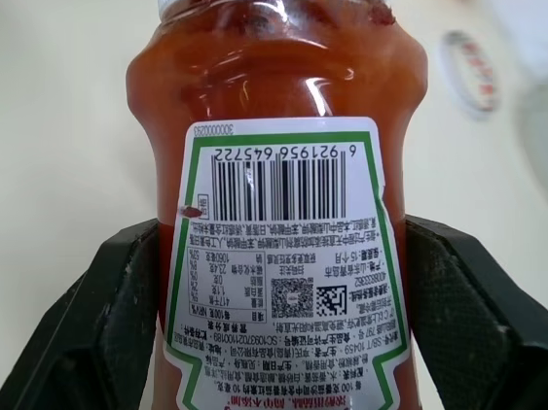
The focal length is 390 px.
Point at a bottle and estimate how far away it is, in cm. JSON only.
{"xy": [277, 204], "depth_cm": 6.7}
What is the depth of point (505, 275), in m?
0.065
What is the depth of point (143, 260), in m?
0.078
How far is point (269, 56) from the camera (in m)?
0.066
